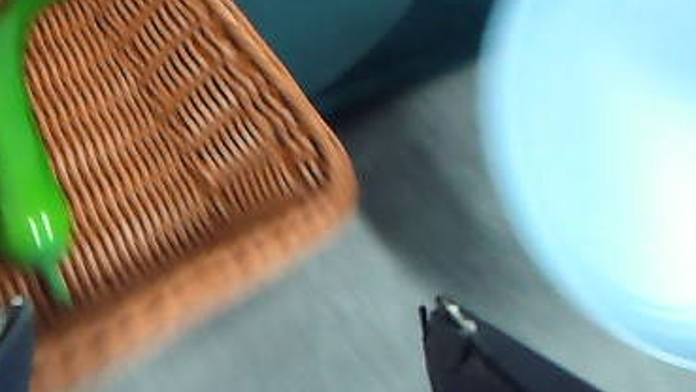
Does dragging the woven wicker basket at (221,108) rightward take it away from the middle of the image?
No

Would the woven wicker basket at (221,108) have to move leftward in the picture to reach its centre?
No

